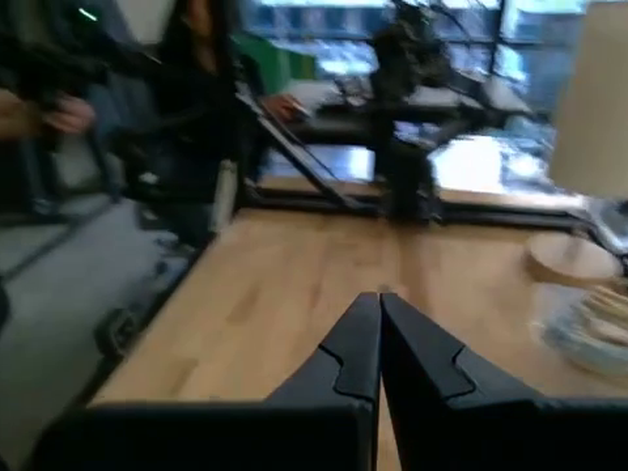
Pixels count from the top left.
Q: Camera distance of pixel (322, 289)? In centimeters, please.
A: 68.9 centimeters
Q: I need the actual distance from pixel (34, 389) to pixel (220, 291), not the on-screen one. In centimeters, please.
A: 138.4 centimeters
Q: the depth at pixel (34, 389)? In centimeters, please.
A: 164.0 centimeters
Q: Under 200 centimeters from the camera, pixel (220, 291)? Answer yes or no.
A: yes
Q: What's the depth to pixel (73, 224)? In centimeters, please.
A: 274.2 centimeters
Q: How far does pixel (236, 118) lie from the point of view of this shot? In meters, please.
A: 0.838 meters
